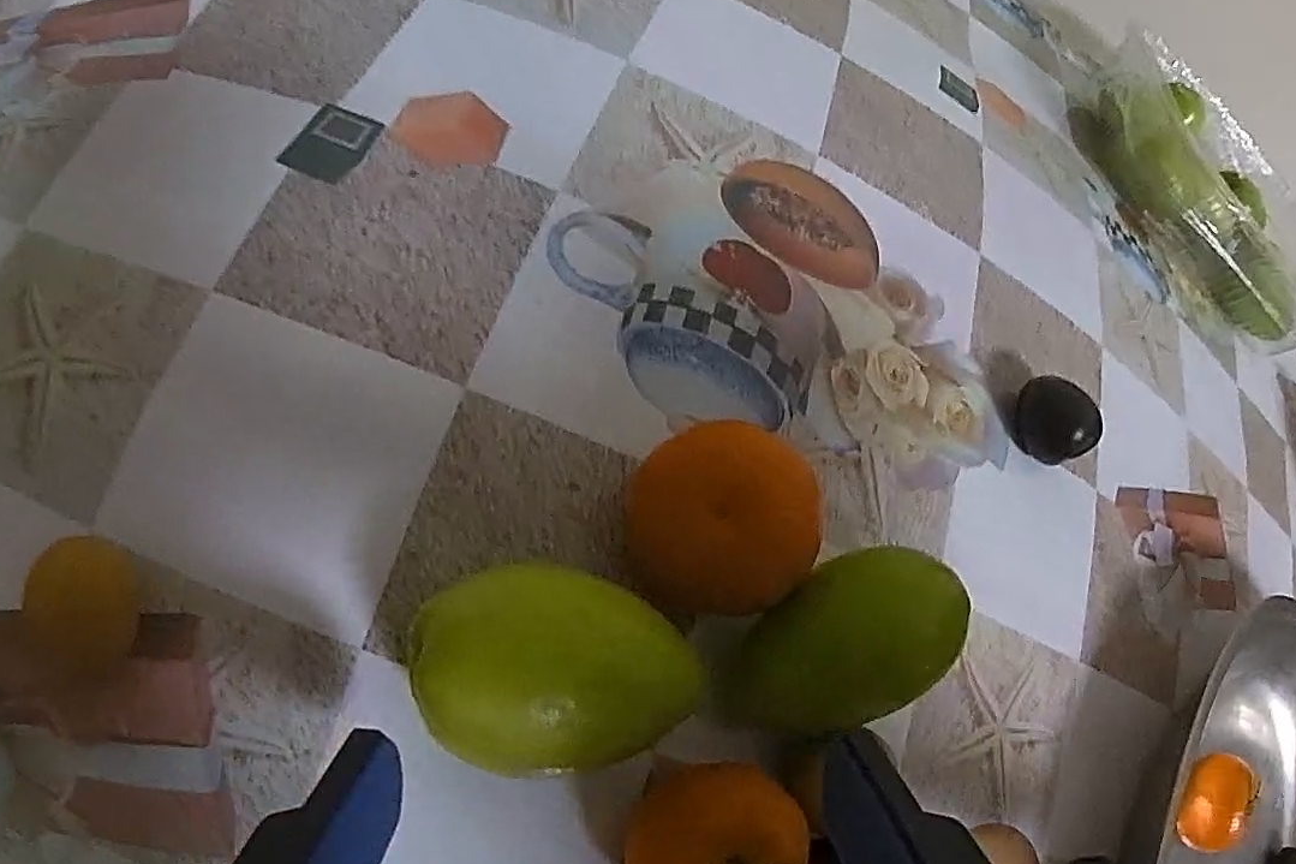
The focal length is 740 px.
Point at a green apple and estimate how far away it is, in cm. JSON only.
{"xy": [535, 665], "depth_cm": 11.8}
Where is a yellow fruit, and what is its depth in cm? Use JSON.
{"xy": [82, 589], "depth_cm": 11.2}
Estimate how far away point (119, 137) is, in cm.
14.5
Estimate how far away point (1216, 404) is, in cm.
25.7
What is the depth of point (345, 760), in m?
0.10
